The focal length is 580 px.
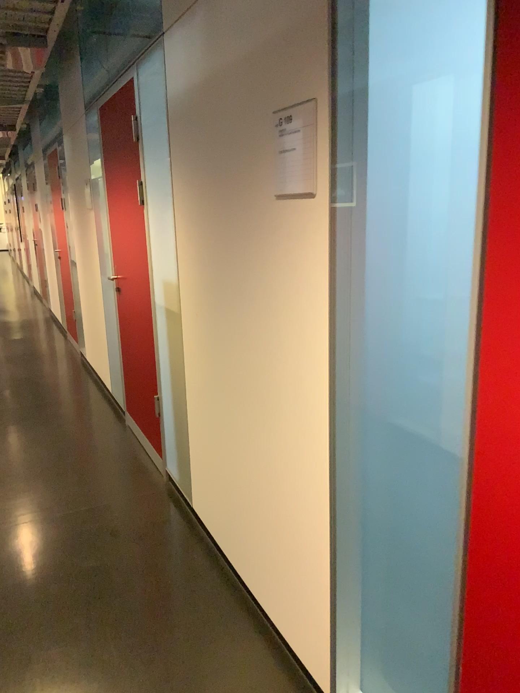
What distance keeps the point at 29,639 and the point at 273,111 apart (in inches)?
75.9

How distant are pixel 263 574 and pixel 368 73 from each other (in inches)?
63.1

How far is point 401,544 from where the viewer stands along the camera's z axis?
4.62ft

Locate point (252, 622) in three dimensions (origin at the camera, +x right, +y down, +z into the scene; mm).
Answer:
(-25, 1020, 2070)

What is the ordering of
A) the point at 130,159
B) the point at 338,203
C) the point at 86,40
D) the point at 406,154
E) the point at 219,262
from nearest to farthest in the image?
the point at 406,154, the point at 338,203, the point at 219,262, the point at 130,159, the point at 86,40

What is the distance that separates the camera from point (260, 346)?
1.81m

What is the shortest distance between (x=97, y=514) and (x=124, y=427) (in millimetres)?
1181

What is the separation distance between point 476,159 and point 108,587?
82.6 inches

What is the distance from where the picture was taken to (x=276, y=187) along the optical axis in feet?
5.21

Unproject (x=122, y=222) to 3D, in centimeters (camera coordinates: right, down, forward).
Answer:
(-87, -75, 368)

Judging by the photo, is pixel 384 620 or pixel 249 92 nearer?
pixel 384 620

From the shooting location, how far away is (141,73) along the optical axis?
271cm

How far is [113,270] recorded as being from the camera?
12.7 feet

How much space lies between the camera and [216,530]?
2.47 meters

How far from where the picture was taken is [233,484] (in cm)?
219

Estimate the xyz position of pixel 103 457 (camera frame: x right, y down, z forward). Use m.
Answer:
(-0.95, 0.72, 3.51)

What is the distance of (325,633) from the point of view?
64.5 inches

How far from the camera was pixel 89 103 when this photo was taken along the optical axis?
4.07 metres

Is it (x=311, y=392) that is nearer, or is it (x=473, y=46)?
(x=473, y=46)

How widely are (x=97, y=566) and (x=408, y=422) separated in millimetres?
1685

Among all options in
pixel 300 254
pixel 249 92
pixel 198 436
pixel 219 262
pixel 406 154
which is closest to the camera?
pixel 406 154

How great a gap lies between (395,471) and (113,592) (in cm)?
142
